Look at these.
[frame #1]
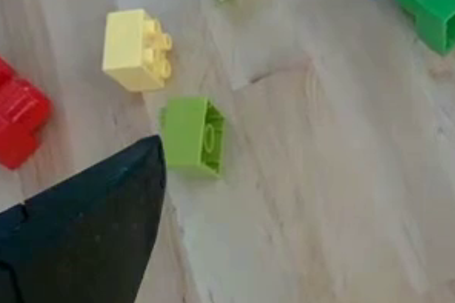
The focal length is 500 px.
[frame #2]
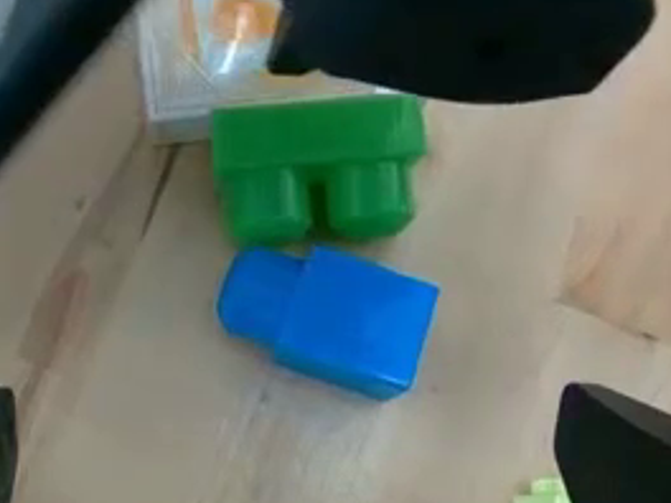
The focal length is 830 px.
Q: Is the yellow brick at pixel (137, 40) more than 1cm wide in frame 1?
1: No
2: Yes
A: 2: Yes
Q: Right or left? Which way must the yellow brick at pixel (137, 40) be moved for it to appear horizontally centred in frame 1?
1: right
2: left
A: 1: right
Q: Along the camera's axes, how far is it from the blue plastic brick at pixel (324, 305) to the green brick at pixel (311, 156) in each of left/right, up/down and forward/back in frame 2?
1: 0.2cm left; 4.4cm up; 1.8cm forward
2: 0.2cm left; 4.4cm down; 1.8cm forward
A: 1: 0.2cm left; 4.4cm up; 1.8cm forward
